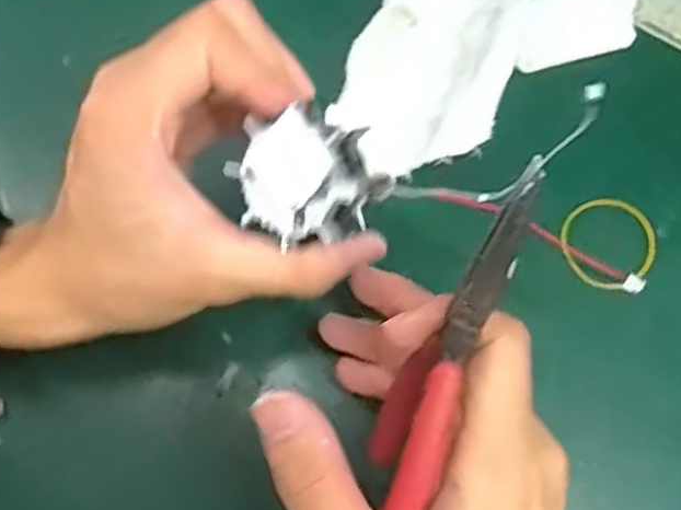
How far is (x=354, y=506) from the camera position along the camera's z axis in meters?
0.20

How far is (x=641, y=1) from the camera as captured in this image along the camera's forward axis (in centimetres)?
35.6

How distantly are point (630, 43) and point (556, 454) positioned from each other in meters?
0.21

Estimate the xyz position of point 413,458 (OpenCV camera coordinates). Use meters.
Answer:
(0.020, 0.057, 0.217)

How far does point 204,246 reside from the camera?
245 millimetres

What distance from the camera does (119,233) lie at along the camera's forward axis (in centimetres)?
25.0

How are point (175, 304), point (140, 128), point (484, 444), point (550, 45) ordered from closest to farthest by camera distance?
point (484, 444) → point (140, 128) → point (175, 304) → point (550, 45)

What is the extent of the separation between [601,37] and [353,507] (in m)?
0.25

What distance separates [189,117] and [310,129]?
0.202ft

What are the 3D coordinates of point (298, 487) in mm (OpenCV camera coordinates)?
(-11, 60, 203)

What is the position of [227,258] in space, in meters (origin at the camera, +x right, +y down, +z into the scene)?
(-0.036, 0.001, 0.247)

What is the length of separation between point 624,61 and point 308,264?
19.1cm

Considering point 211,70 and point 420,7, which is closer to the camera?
point 211,70

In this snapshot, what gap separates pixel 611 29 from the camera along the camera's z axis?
1.149 feet

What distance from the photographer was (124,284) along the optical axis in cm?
25.6

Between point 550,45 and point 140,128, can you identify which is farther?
point 550,45

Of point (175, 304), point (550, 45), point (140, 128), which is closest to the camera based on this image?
point (140, 128)

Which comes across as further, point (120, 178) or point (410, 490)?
point (120, 178)

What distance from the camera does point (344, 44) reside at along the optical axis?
0.33 m

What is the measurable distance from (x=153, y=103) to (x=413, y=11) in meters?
0.17

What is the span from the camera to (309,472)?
20.3 centimetres

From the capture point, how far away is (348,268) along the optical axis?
25.7cm
